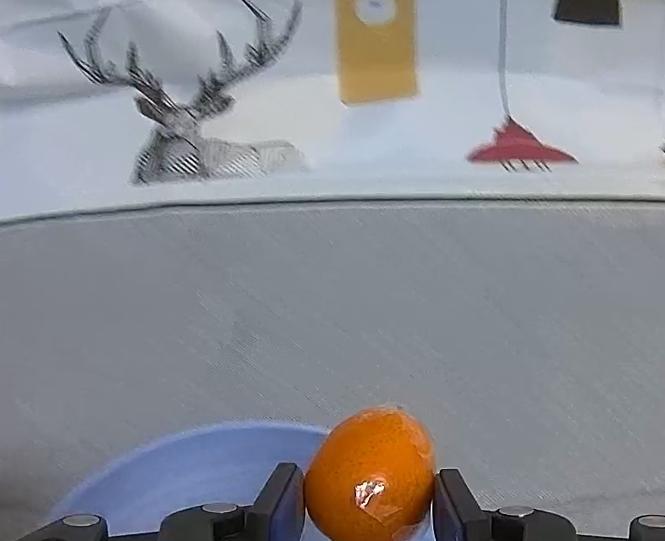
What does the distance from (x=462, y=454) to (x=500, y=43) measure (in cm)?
34.1

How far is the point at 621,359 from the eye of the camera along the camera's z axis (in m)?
0.309

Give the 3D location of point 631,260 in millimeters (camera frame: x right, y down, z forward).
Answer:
(185, -9, 362)

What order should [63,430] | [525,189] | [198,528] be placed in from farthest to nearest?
1. [525,189]
2. [63,430]
3. [198,528]

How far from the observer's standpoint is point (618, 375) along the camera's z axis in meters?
0.301

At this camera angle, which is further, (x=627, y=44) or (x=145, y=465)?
(x=627, y=44)

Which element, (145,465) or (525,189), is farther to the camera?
(525,189)

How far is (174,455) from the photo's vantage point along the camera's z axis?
10.00 inches

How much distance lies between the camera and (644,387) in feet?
0.967

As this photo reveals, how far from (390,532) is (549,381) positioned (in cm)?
19.9

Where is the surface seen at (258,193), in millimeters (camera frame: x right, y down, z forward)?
(-49, -51, 416)

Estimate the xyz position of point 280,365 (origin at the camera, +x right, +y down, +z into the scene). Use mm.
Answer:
(-26, 47, 316)

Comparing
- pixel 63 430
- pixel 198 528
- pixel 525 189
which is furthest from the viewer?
pixel 525 189

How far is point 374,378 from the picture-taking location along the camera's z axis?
0.308 meters

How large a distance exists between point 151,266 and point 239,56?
0.668ft

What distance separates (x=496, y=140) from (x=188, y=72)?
9.75 inches

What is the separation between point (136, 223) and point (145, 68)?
159 millimetres

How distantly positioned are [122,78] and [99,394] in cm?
28.9

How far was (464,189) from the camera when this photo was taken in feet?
1.361

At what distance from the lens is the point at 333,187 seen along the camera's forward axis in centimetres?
41.8

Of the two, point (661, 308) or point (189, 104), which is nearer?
point (661, 308)

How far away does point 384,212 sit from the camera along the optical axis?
399mm

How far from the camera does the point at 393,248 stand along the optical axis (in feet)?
1.228
